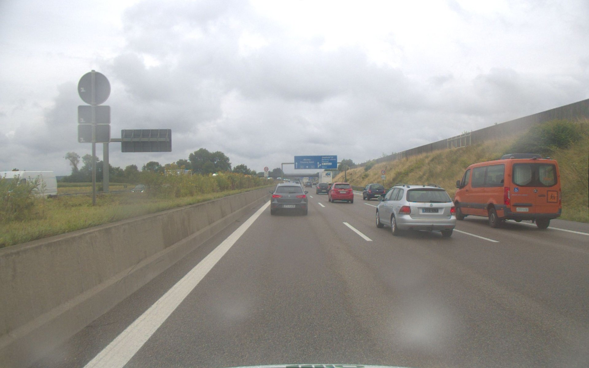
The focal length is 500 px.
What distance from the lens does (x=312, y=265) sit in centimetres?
918

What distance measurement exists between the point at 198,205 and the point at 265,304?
6590mm

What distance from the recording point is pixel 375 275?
8.14 meters

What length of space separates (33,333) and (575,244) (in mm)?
12757

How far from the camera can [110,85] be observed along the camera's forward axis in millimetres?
11665

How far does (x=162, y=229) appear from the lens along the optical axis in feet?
28.3

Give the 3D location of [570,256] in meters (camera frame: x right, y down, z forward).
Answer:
(5.86, 1.55, 10.71)

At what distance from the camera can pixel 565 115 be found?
46.0 meters

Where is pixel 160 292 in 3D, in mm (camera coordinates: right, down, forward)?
(-1886, 1449, 6736)

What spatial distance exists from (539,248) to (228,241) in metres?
7.59

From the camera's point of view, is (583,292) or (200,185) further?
(200,185)

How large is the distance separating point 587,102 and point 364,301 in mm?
44008

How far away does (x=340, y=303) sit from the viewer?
625 cm

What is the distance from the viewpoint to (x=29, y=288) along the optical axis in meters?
4.19

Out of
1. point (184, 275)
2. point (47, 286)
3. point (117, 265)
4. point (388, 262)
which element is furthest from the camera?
point (388, 262)

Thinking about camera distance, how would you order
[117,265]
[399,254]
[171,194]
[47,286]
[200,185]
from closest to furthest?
[47,286], [117,265], [399,254], [171,194], [200,185]

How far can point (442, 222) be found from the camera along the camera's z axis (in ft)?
41.4

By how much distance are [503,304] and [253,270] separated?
409 cm

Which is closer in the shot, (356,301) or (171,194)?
(356,301)

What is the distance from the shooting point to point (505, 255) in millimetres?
10763

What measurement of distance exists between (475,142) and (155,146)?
144ft

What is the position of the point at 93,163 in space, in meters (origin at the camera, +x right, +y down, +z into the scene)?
(-4.78, -0.39, 11.52)

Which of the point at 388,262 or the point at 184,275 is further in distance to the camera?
the point at 388,262
